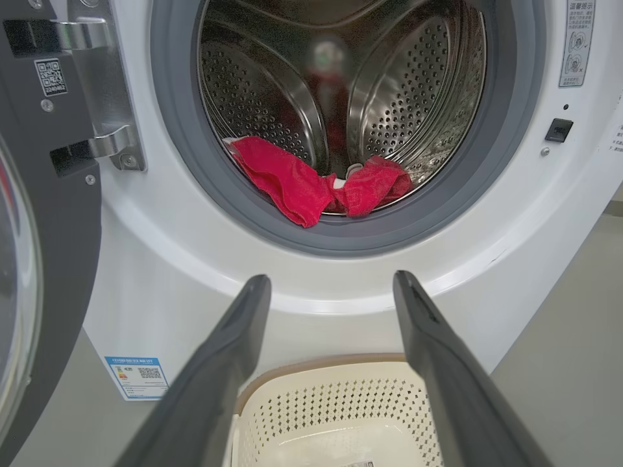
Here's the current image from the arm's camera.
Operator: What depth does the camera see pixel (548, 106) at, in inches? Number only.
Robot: 10.3
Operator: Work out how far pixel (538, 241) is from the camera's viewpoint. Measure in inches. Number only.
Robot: 12.9
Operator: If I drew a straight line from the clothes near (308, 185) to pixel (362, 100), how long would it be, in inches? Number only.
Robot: 10.4
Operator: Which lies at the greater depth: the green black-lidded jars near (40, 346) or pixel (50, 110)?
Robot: can't see any green black-lidded jars
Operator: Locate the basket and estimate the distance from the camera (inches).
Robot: (328, 402), 17.5 inches
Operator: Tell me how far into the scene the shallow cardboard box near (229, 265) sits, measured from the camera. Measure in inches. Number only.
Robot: no shallow cardboard box in this image
